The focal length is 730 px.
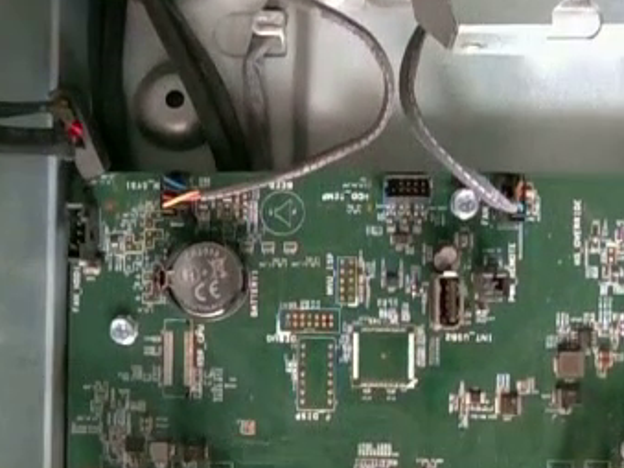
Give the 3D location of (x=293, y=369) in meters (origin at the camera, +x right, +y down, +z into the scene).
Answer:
(-0.005, 0.038, 0.200)

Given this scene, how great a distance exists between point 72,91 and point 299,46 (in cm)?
6.8

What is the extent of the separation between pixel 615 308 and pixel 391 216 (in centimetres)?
6.7

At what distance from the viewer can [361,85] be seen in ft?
0.73

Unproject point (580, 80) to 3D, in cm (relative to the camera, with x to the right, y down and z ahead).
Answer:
(8.0, -4.5, 21.7)

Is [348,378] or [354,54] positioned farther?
[354,54]

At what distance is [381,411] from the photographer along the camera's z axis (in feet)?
0.65

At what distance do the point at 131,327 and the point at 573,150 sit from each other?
0.14 m

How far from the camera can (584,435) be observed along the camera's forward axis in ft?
0.63

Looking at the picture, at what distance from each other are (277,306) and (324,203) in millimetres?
32

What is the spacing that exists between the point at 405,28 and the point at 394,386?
106 mm

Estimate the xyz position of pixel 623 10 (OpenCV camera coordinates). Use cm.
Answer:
(5.1, -3.7, 12.1)

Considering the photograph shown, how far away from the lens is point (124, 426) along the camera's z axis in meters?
0.20

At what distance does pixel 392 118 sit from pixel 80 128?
0.290ft

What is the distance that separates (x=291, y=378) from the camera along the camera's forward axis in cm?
20.0

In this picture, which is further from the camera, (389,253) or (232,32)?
(232,32)

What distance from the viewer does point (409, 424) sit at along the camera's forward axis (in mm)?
196

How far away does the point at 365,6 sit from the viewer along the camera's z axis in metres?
0.22

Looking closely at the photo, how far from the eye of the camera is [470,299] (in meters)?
0.20

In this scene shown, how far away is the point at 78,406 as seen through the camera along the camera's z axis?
20.3 cm
